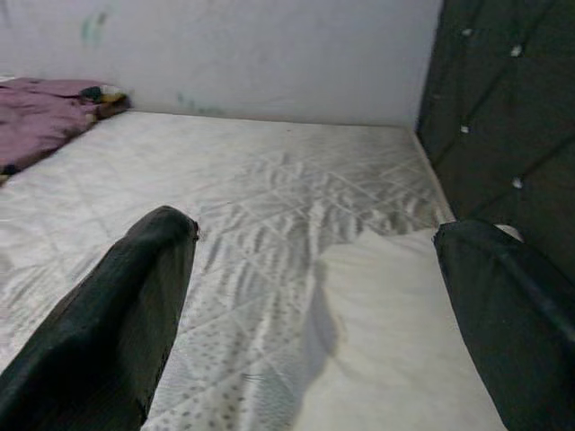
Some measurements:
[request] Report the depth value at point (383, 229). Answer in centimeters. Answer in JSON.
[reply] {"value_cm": 79}
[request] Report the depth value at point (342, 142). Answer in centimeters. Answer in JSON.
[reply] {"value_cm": 115}
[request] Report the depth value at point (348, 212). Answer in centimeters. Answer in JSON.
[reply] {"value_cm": 85}
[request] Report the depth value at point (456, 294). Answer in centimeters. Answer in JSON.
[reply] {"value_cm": 9}
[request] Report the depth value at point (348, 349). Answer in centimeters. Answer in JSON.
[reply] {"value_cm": 38}
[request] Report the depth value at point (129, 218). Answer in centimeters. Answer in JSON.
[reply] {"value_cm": 81}
